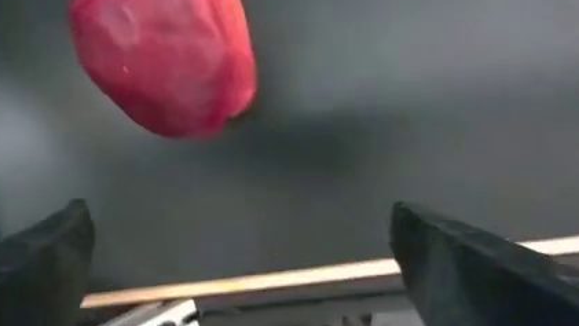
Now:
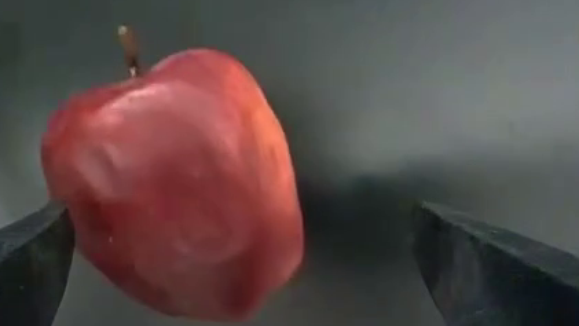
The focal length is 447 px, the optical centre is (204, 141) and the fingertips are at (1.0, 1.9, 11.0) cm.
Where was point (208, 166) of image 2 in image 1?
[189, 16]
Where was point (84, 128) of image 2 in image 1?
out of view
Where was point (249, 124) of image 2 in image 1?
out of view
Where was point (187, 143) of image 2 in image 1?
[174, 1]
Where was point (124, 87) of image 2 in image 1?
out of view
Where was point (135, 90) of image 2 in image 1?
out of view
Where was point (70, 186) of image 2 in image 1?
[93, 36]
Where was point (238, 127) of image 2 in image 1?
out of view
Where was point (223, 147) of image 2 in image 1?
[198, 3]
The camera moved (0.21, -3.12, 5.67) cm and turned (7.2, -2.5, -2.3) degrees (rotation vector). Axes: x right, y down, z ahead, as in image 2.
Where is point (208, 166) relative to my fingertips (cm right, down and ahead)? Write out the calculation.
Same point in image 1: (189, 16)
Lens distortion: small
Corrected for the turn = (189, 16) rotated by (-7.2, 2.5, 2.3) degrees = (212, 75)
Parallax in y = 75 - 166 = -91 px
Pixels from centre = 75 - 141 = -66 px
Depth = (focal length · move down - pixels from centre · move ahead) / parallax = (447 · (-3.12) - (-66) · 5.67) / (-91) = (-1394.64 - (-374.22)) / (-91) = -1020.42 / (-91) = 11.2 cm
Right of the camera = (x - centre x) · depth / focal length = (208 - 204) · 11.2 / 447 = 0.1 cm
Down from the camera = (y - centre y) · depth / focal length = (166 - 141) · 11.2 / 447 = 0.6 cm
From the fingertips = (right, down, depth) - fingertips = (0.1, 0.6, 11.2) - (1.0, 1.9, 11.0) = (-0.9, -1.3, 0.2) cm
Between the fingers? maybe
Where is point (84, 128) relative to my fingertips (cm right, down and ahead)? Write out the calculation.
Same point in image 1: out of view, so can't triangulate
Estimated depth ≈ 11.9 cm
Right of the camera = (x - centre x) · depth / focal length = (84 - 204) · 11.9 / 447 = -3.2 cm
Down from the camera = (y - centre y) · depth / focal length = (128 - 141) · 11.9 / 447 = -0.3 cm
From the fingertips = (right, down, depth) - fingertips = (-3.2, -0.3, 11.9) - (1.0, 1.9, 11.0) = (-4.2, -2.2, 0.9) cm
Between the fingers? no
